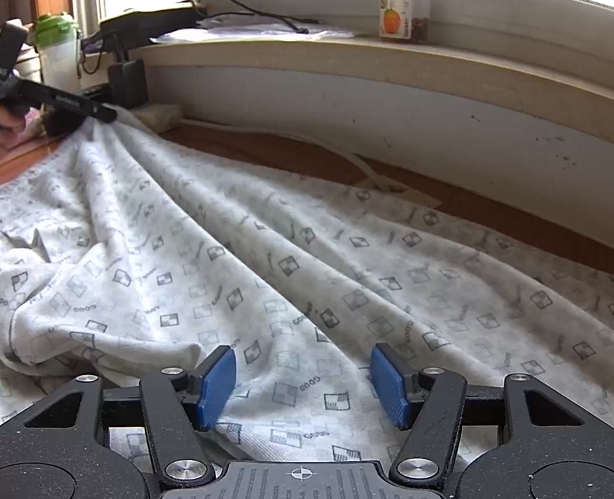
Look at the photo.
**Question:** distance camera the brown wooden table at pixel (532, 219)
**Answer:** Approximately 10.6in.

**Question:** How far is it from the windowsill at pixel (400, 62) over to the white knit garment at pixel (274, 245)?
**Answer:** Approximately 6.6in.

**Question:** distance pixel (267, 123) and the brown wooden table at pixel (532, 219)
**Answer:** Approximately 11.4in.

